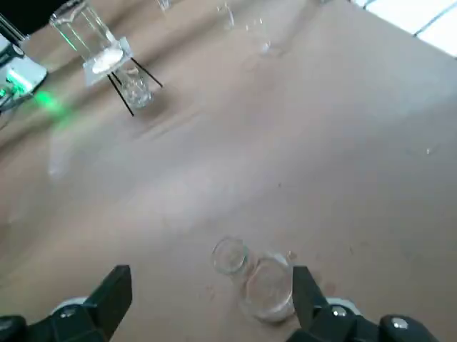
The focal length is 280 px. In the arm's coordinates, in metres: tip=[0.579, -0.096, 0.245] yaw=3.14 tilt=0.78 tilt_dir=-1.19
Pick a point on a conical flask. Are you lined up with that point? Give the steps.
Conical flask: at (270, 288)
Where the gripper would land if lowered vertically: (292, 317)
Gap right in the image ≈ -0.025 m
Gap up in the image ≈ 0.036 m
Image right, in the arm's axes = (cos(yaw), sin(yaw)) = (cos(3.14), sin(3.14)) = (-1.000, 0.002)
Image up, in the arm's axes = (-sin(yaw), cos(yaw)) = (-0.002, -1.000)
Move = gap right × image right + gap up × image up = -0.025 × (-1.000, 0.002) + 0.036 × (-0.002, -1.000) = (0.025, -0.036) m
New position = tip + move = (0.579, -0.096) + (0.025, -0.036) = (0.604, -0.132) m
Distance to move = √(0.025² + (-0.036)²) = 0.044 m
Lined up (within 0.02 m)? 0.044 ≥ 0.02, so no
